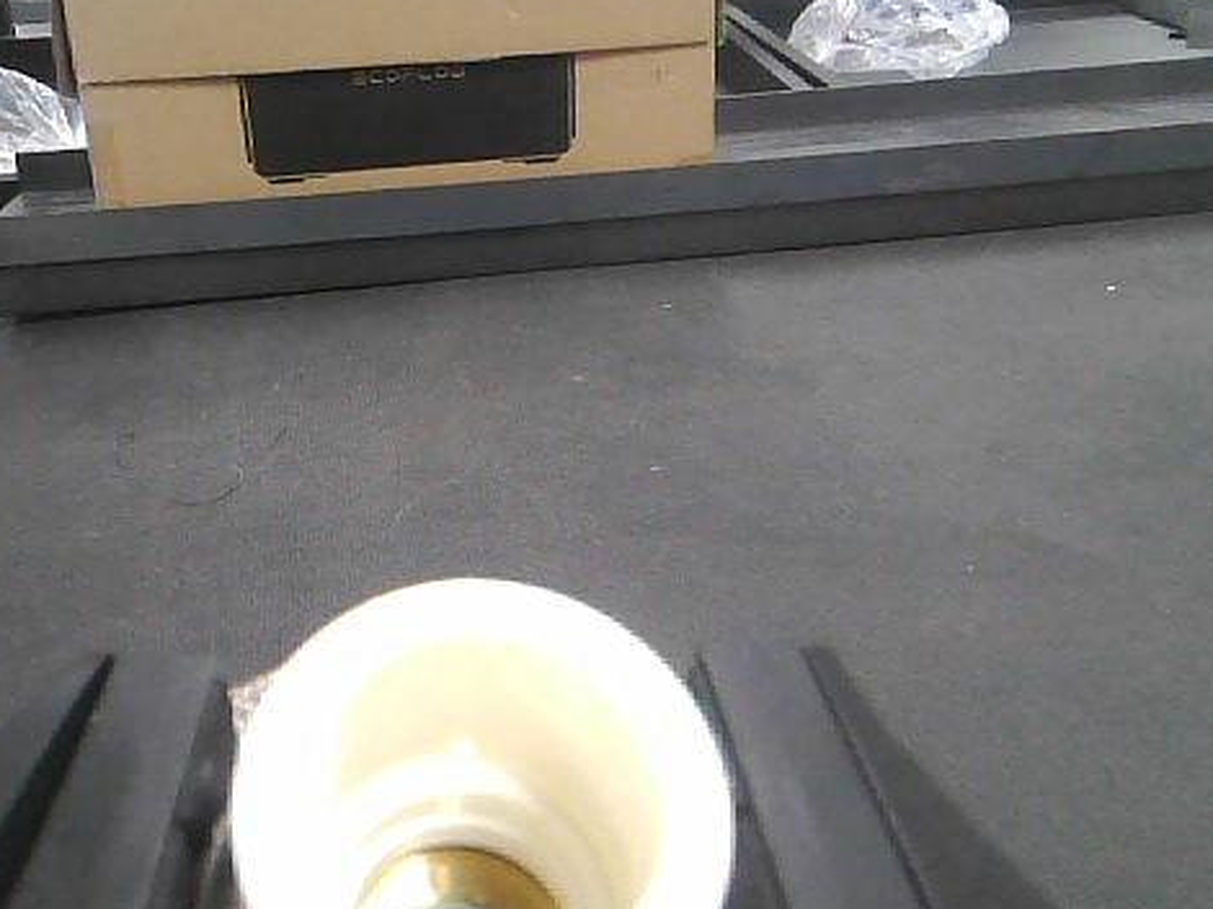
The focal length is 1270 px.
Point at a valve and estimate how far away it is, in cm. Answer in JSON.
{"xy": [481, 809], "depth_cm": 10.9}
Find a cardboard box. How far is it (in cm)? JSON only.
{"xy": [385, 27], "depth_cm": 90.1}
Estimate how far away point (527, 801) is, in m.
0.11
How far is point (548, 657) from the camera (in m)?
0.11
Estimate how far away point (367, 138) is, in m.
0.93
